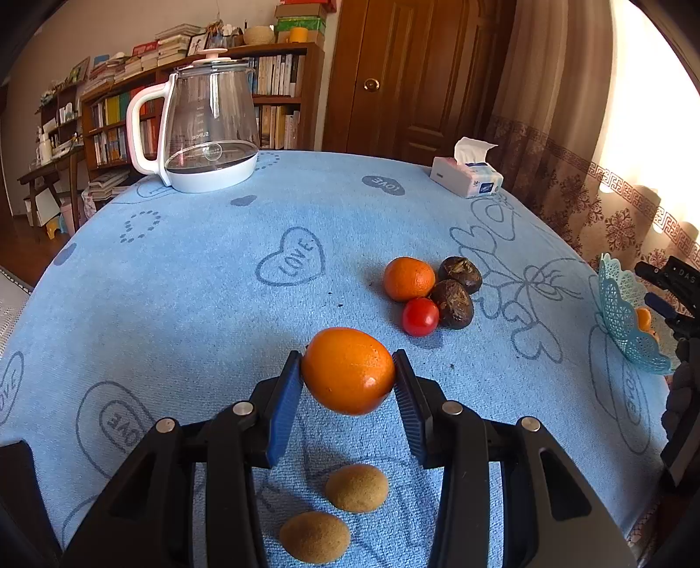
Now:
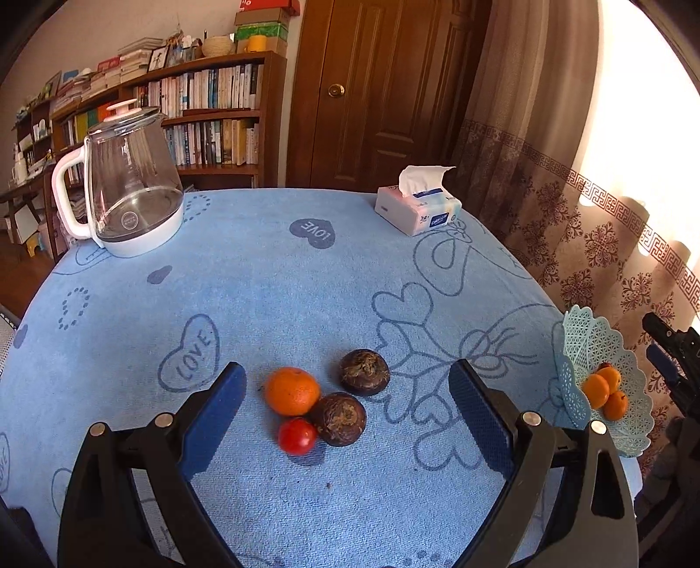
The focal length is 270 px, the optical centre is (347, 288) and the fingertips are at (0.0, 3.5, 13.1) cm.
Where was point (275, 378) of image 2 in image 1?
[396, 263]
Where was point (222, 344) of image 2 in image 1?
[326, 250]
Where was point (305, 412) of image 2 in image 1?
[426, 292]
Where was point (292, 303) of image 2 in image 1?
[385, 225]
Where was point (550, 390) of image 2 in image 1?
[597, 320]
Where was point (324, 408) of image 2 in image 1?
[445, 287]
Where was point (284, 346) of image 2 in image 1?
[385, 254]
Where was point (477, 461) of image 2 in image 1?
[560, 357]
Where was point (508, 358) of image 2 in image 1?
[560, 289]
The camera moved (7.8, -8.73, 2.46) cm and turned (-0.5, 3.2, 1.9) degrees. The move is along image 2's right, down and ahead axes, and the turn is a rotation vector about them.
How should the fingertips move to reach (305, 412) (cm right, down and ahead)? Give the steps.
Match in image 1: (426, 292)
Lens distortion: too large to triangulate
Depth ≈ 17.3 cm
Right of the camera ≈ -3.0 cm
Down from the camera ≈ 8.7 cm
Offset = (right, down, depth) − fingertips = (-3.0, 8.7, 17.3) − (0.0, 3.5, 13.1) = (-3.0, 5.2, 4.2) cm
Would closing now pinch that exact spot? no
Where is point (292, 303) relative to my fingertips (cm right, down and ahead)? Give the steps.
Match in image 1: (385, 225)
Lens distortion: small
Corrected for the turn = (385, 225) rotated by (0.5, -3.2, -1.9) degrees = (368, 222)
Shift in y = 222 − 303 = -81 px
Pixels from centre = 222 − 288 = -66 px
Depth = (focal length × move down − pixels from centre × move ahead) ÷ shift = (270 × (-8.73) − (-66) × 2.46) ÷ (-81) = (-2357.1 − (-162.36)) ÷ (-81) = -2194.74 ÷ (-81) = 27.1 cm
Right of the camera = (x − centre x) × depth ÷ focal length = (292 − 347) × 27.1 ÷ 270 = -5.5 cm
Down from the camera = (y − centre y) × depth ÷ focal length = (303 − 288) × 27.1 ÷ 270 = 1.5 cm
Offset = (right, down, depth) − fingertips = (-5.5, 1.5, 27.1) − (0.0, 3.5, 13.1) = (-5.5, -2.0, 14.0) cm
Would closing now pinch that exact spot? no
